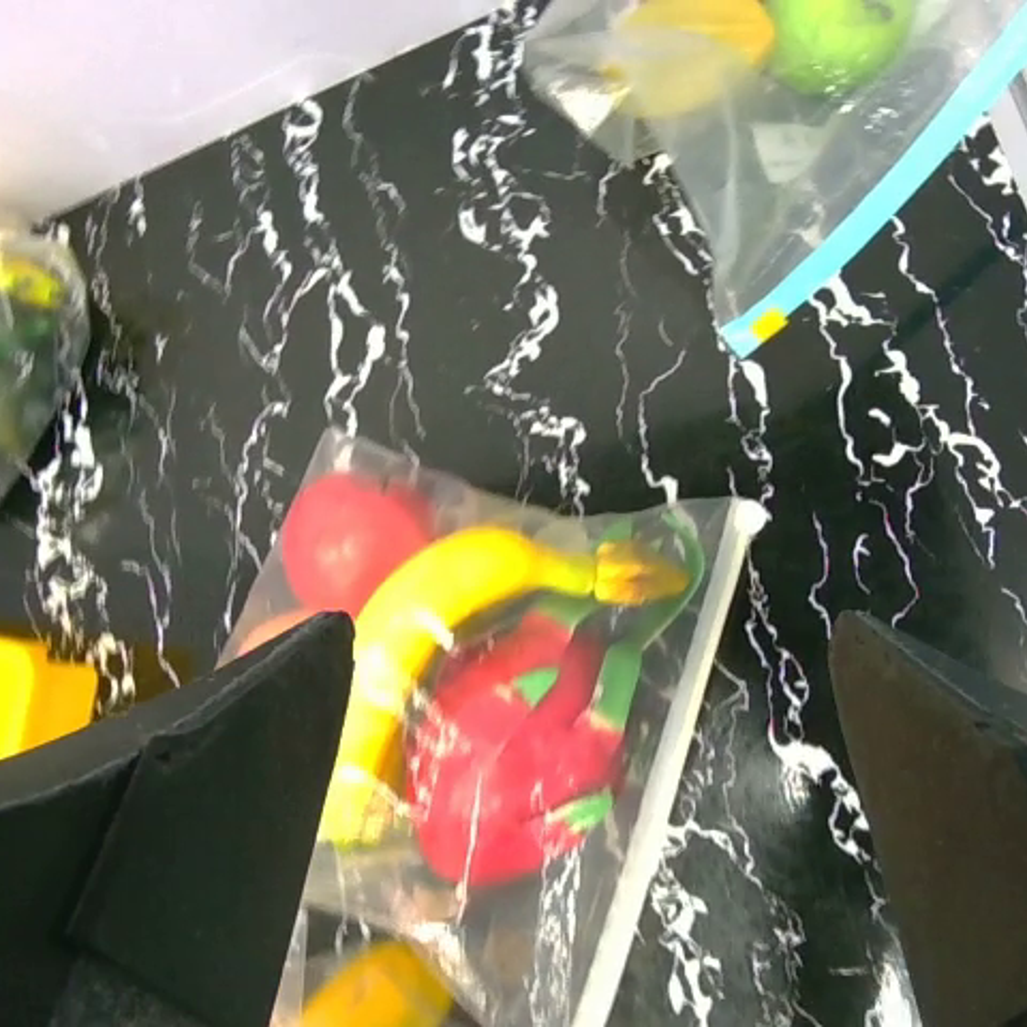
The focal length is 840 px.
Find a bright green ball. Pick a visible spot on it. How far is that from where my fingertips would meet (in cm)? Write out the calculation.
Where the fingertips would meet: at (589, 632), depth: about 14.9 cm
Bright green ball: at (835, 43), depth: about 39.4 cm
Forward = object depth - fingertip depth = 39.4 - 14.9 = 24.5 cm
Right of the fingertips: about 11.4 cm
Down from the fingertips: about -24.7 cm
Straight-line distance = sqrt(forward^2 + right^2 + down^2) = sqrt(24.5^2 + 11.4^2 + (-24.7)^2) = 36.6 cm
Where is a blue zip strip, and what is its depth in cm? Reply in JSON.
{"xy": [835, 251], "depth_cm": 33.5}
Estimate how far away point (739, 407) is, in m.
0.433
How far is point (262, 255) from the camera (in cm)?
53.3
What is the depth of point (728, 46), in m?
0.394
